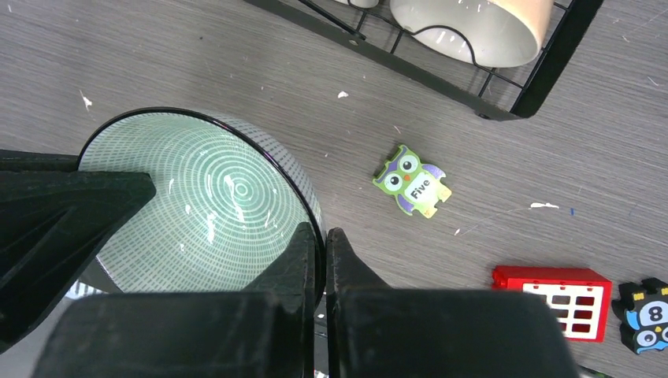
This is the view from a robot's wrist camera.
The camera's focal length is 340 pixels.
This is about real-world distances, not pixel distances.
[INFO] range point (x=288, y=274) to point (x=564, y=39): 303 mm
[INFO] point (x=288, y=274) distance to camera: 90 mm
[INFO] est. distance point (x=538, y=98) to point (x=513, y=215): 132 mm
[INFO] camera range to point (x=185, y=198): 171 mm
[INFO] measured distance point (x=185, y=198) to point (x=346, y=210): 213 mm
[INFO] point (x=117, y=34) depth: 352 mm
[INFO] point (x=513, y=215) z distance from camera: 348 mm
